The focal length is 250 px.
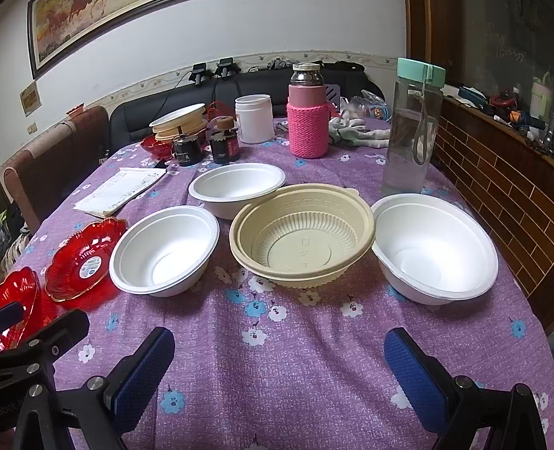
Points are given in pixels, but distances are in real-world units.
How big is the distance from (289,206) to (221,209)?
82 mm

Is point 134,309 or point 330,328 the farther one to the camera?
point 134,309

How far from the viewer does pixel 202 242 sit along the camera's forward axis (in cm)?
27.6

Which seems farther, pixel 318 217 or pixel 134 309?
pixel 318 217

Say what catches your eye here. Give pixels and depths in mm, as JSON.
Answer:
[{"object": "white bowl", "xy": [435, 248], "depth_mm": 258}, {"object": "counter", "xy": [272, 382], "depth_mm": 168}]

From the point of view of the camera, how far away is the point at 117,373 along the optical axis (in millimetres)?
62

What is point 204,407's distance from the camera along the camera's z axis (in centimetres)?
15.1

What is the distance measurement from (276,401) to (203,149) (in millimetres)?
516

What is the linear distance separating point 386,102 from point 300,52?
28.24 inches

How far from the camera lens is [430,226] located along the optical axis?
26.4 centimetres

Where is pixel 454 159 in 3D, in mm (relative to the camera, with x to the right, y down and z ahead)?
(800, -326, 912)

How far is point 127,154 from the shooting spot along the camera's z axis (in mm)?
662

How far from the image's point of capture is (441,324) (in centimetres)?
18.9

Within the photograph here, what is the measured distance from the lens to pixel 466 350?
0.527 ft

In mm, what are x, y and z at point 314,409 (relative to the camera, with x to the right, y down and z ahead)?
(28, 133, 146)

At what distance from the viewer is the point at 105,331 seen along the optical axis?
8.21 inches

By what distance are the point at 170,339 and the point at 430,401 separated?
0.109m

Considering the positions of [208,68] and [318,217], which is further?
[208,68]
